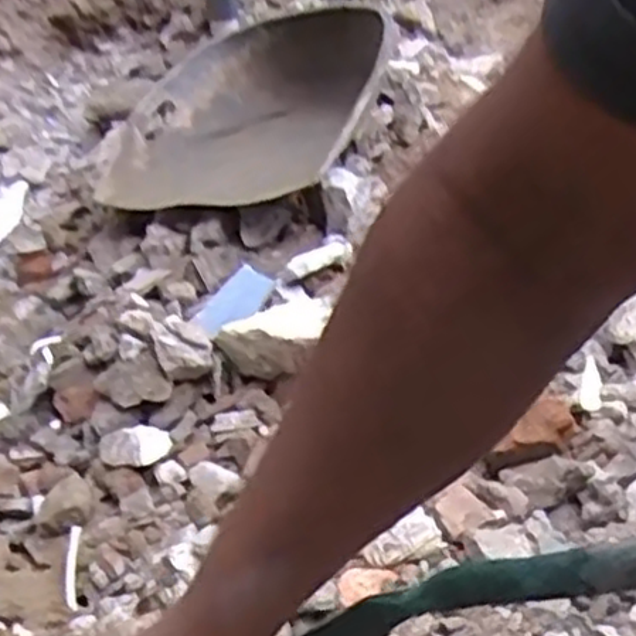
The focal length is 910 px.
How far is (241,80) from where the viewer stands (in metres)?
1.427

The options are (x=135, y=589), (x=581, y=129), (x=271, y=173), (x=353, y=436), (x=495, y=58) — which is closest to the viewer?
(x=581, y=129)

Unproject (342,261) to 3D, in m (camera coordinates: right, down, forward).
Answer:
(0.028, -0.065, 1.048)

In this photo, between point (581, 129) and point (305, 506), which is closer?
point (581, 129)

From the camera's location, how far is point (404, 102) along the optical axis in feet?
4.571

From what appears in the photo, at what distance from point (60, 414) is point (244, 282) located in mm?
274

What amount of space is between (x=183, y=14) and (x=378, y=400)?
1.562 metres

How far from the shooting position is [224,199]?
1.207 m

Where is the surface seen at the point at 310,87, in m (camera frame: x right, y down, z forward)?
(-0.011, -0.356, 1.416)

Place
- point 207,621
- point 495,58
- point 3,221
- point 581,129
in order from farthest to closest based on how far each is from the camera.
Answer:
point 495,58, point 3,221, point 207,621, point 581,129

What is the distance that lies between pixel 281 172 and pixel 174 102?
27.4 cm

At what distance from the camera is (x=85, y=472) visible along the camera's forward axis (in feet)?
3.392

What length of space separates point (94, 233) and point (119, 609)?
0.639 m

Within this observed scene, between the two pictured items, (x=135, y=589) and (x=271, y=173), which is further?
(x=271, y=173)

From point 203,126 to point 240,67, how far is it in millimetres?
108

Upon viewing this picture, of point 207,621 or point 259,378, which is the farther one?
point 259,378

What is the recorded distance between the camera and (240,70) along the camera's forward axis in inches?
56.15

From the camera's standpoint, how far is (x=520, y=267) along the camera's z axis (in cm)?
30.3

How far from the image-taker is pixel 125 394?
101.5 cm

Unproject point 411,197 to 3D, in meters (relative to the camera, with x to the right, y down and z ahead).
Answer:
(0.032, -0.041, 0.313)

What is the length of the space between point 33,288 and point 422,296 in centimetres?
112.9

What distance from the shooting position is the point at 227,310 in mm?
1043

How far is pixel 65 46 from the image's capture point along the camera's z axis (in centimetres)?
167.6
